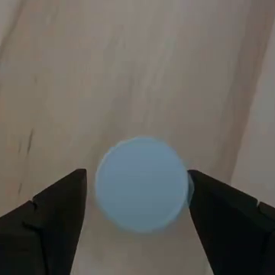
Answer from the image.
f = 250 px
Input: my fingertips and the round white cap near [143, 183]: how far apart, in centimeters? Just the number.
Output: 3.6
